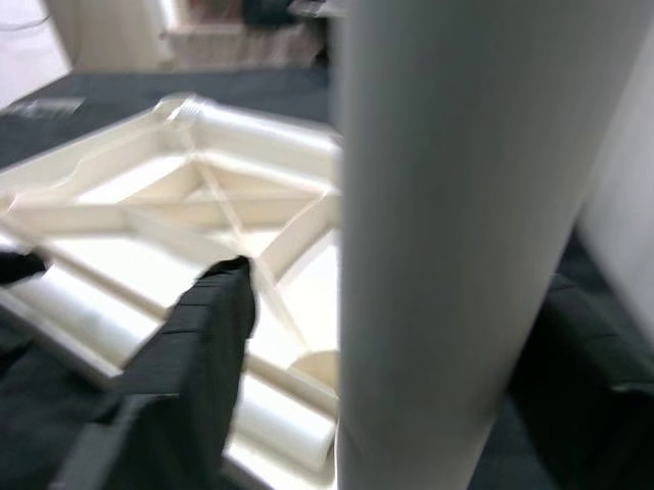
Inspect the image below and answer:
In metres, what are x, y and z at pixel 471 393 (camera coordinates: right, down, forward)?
(0.025, 0.026, 0.069)

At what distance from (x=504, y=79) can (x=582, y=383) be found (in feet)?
0.160

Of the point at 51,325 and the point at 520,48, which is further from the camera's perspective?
the point at 51,325

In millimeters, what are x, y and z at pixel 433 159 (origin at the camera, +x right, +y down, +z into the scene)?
(13, -9, 47)

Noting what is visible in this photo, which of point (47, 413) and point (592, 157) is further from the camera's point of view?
point (47, 413)

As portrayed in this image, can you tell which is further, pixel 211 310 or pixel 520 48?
pixel 211 310

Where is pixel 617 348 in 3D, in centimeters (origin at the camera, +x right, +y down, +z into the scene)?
(4.5, 1.7, 6.2)

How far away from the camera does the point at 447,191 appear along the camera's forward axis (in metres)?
0.049

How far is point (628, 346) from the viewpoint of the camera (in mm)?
63

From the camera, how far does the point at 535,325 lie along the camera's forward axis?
72mm

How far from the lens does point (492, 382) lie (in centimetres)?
7.0

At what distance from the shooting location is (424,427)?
0.240 feet

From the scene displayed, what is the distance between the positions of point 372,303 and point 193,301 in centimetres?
3.5

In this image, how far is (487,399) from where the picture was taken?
0.238ft

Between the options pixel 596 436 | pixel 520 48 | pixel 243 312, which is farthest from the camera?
pixel 243 312

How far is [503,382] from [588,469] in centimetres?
1.6

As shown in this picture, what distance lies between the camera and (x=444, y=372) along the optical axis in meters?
0.065

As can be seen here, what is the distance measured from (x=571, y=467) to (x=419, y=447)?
2.5 cm

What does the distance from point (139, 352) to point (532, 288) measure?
0.061 meters

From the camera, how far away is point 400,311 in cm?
6.1

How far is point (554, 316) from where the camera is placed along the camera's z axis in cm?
7.0

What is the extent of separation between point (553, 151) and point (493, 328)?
0.028 metres

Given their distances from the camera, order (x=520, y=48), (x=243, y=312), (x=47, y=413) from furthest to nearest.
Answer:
(x=47, y=413) > (x=243, y=312) > (x=520, y=48)
